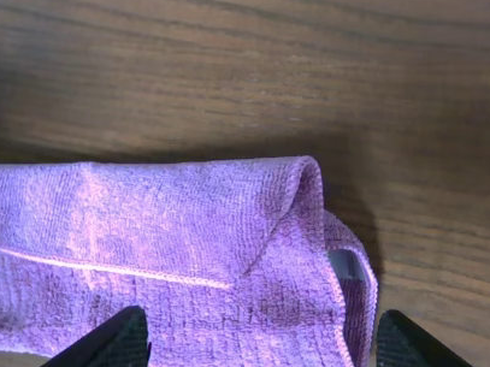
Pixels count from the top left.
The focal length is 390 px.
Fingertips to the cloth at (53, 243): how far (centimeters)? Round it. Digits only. 16
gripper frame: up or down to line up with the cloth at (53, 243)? down
